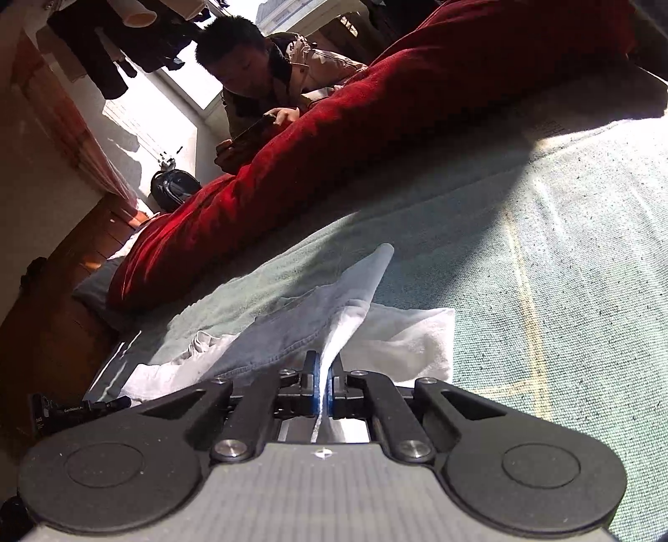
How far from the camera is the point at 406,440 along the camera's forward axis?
0.197ft

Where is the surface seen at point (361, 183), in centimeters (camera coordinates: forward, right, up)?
(38.7, 4.9, 13.4)

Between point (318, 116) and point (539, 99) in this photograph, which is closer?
point (539, 99)

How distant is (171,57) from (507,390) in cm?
206.8

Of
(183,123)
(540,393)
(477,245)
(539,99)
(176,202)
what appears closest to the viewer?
(540,393)

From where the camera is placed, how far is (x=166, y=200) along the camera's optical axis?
1.693m

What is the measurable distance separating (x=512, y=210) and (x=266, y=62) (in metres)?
0.720

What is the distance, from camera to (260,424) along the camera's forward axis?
2.67 inches

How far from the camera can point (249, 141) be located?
610 millimetres

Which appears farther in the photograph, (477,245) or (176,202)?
(176,202)

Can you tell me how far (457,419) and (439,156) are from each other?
31.3 centimetres

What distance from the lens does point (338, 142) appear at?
0.379 m

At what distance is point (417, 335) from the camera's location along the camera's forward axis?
16.5 centimetres

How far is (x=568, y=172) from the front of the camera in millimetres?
167

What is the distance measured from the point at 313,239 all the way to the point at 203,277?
0.384 metres

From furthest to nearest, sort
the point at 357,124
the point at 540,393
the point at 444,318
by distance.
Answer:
the point at 357,124
the point at 444,318
the point at 540,393

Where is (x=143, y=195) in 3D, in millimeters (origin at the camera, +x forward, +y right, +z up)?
(1698, -1154, 587)

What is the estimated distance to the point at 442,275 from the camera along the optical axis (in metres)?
0.199

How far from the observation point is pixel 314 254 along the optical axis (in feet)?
1.116

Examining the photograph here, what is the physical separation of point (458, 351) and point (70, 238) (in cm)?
177.1

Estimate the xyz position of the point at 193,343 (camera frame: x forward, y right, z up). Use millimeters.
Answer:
(394, -177, -77)

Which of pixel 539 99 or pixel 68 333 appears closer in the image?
pixel 539 99

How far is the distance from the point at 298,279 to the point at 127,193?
172.4 centimetres
